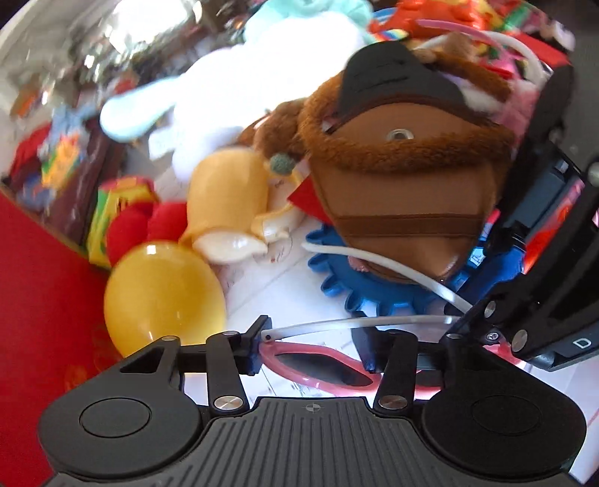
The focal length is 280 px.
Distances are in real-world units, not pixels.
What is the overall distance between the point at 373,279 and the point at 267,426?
4.71 inches

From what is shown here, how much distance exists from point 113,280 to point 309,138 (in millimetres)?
153

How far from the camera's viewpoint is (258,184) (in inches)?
8.07

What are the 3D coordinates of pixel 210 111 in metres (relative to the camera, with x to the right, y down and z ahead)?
(-0.086, -0.121, 0.204)

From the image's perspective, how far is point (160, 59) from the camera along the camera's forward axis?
329.9 centimetres

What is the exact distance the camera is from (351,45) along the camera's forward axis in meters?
0.162

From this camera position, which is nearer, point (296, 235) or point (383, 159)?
point (383, 159)

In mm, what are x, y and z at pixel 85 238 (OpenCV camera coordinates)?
(-1084, -72, 1012)

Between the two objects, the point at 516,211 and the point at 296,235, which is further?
the point at 296,235

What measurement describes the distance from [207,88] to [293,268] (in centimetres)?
16.6

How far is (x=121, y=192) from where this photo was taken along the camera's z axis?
0.766ft

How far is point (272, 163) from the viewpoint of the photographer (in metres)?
0.157

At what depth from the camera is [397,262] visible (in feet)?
0.413

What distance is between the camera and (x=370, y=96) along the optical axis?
0.136m

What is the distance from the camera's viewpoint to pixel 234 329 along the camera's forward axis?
0.196 m

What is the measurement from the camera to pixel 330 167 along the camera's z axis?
0.141 m

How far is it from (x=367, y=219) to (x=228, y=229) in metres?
0.098

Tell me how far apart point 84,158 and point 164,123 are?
187.6 cm

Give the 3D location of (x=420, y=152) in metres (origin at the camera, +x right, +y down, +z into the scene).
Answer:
(0.050, -0.046, 0.114)

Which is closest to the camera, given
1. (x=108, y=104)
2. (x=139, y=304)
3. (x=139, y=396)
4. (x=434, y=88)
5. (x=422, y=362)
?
(x=139, y=396)

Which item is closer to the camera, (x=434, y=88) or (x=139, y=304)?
(x=434, y=88)

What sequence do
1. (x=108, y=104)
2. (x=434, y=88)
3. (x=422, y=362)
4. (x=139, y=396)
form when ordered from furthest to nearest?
(x=108, y=104)
(x=434, y=88)
(x=422, y=362)
(x=139, y=396)

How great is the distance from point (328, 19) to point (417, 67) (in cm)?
8.9
